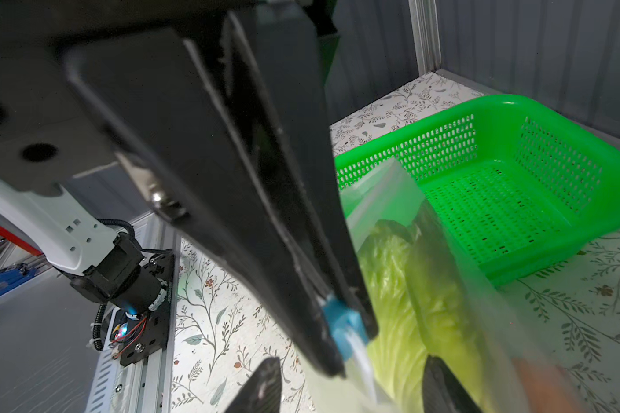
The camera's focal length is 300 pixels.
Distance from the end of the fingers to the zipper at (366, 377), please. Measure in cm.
2.6 centimetres
